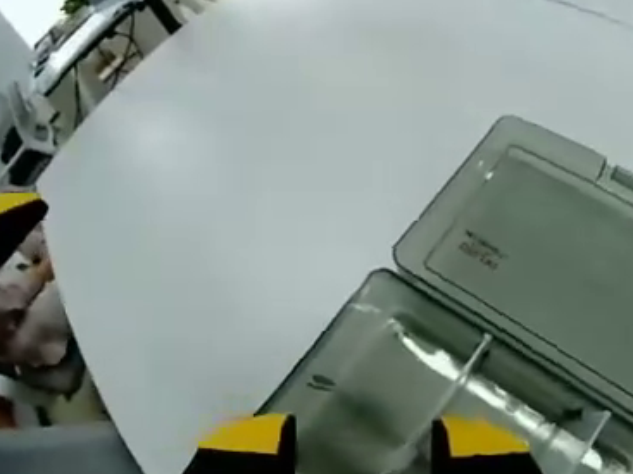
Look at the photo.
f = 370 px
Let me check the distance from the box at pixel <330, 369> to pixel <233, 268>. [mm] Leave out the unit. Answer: 107
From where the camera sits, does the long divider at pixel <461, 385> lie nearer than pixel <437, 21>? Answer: yes
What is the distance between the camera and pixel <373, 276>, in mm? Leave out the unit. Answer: 149
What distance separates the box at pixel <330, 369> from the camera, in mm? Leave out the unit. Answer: 159
